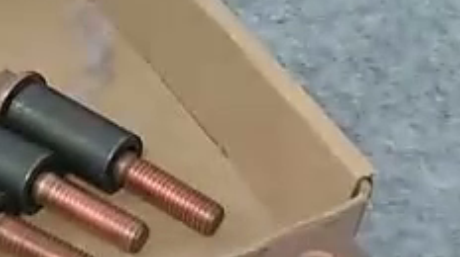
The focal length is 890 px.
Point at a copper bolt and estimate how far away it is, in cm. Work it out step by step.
Pixel: (139, 174)
Edge pixels: (118, 162), (219, 224)
Size in the image = √((219 − 118)² + (224 − 162)²) = 119 px
Real size ≈ 3.3 cm
Depth = focal length × real size ÷ size in the image = 890 × 3.3 ÷ 119 = 24.7 cm
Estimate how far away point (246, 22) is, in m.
0.32
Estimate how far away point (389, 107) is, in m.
0.30
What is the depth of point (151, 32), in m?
0.28
